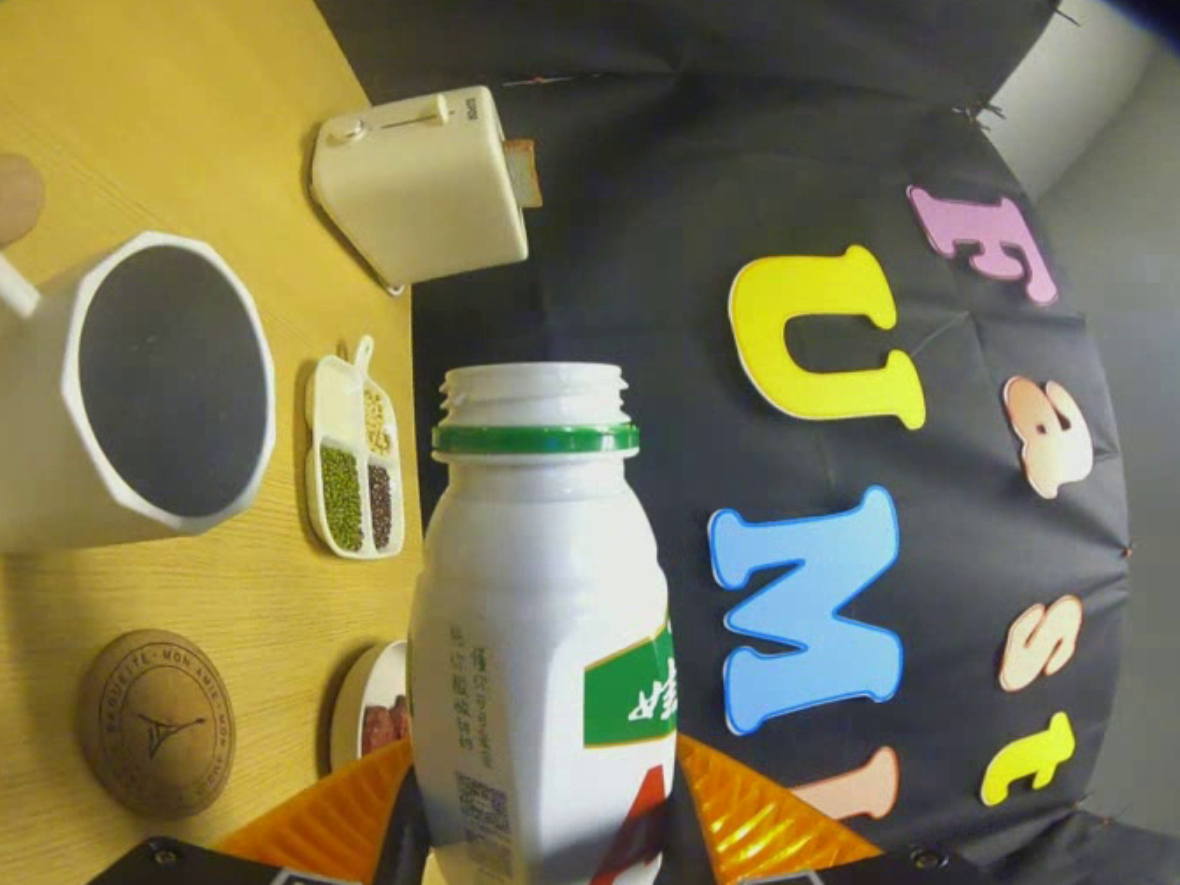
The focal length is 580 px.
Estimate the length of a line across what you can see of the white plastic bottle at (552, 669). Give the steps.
Real size ~ 4.9 cm
Edges: (410, 669), (673, 669)
Apparent size = 673 - 410 = 263 px
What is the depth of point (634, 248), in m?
0.809
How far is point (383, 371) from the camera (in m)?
0.622
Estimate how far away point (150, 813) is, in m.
0.160
